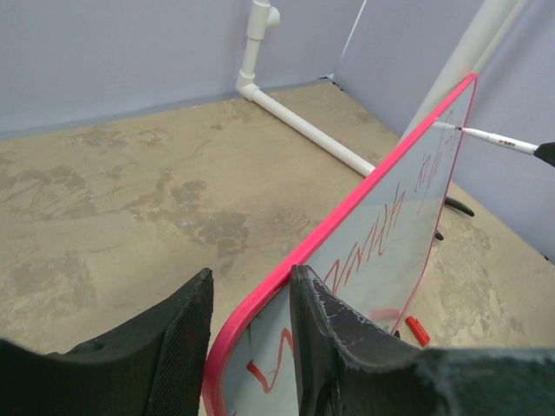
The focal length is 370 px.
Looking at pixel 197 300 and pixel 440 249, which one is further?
pixel 440 249

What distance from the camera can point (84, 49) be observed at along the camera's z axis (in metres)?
0.553

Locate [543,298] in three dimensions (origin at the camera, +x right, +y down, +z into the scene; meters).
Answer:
(0.460, 0.157, 0.637)

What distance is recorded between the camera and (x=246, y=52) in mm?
721

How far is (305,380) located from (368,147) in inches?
29.18

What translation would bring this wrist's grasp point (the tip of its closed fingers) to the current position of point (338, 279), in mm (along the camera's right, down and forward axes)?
(42, 15, 61)

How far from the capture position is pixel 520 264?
680mm

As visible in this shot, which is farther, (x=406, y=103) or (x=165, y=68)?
(x=406, y=103)

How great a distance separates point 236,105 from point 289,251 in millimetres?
360

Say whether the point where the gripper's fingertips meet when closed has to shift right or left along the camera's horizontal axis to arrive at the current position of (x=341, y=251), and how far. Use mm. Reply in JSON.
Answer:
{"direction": "right", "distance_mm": 42}

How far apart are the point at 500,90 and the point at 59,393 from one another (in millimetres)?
875

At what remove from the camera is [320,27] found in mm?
853

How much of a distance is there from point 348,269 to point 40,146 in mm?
510

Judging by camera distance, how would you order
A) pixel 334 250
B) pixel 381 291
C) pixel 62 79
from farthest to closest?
pixel 62 79
pixel 381 291
pixel 334 250

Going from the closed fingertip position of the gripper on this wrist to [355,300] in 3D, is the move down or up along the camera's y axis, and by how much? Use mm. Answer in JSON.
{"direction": "down", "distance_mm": 39}

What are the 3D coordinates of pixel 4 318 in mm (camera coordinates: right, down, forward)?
(-274, 111, 370)

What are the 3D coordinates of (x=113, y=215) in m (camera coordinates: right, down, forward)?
(-0.217, 0.010, 0.489)

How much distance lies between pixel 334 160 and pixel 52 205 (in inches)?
18.86

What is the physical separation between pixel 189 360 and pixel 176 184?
486 millimetres

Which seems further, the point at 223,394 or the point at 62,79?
the point at 62,79

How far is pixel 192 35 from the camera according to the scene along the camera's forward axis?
0.655m

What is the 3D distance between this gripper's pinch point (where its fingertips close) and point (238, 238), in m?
0.381

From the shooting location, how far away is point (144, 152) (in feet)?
1.924

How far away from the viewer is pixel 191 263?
475 mm

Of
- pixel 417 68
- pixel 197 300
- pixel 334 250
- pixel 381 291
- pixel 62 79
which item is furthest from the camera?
pixel 417 68

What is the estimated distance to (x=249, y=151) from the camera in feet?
2.187

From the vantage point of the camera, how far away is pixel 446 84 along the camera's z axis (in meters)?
0.762
